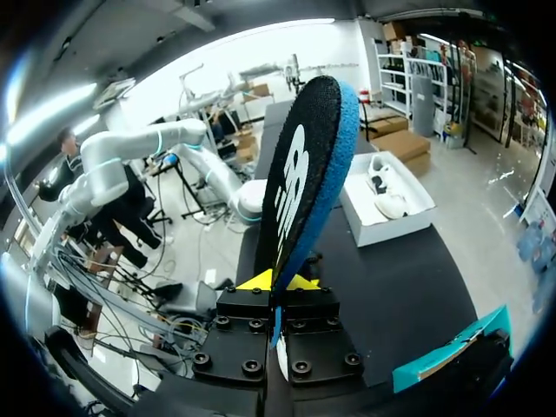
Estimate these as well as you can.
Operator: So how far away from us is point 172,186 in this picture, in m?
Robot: 3.03 metres
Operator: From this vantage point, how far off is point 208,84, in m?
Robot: 3.12 metres
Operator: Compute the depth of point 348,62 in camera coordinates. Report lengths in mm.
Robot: 3237 millimetres
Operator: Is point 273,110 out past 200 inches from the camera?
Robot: no
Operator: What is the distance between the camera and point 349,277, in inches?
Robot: 18 inches
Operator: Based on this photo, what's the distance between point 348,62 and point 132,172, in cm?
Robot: 490 centimetres
